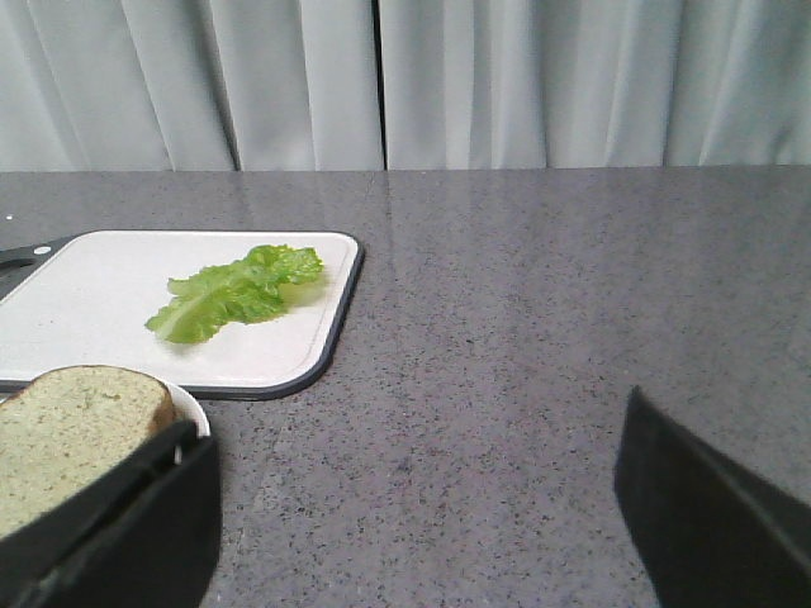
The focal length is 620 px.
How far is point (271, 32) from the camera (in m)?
0.724
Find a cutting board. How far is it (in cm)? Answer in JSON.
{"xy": [76, 305], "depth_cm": 54.3}
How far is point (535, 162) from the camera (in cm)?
77.3
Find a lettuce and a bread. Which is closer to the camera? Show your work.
Lettuce: at (235, 291), depth: about 52.2 cm
Bread: at (70, 424), depth: about 33.5 cm
Compare the depths: 33.5 < 52.2
Answer: bread
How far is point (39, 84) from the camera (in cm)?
77.6
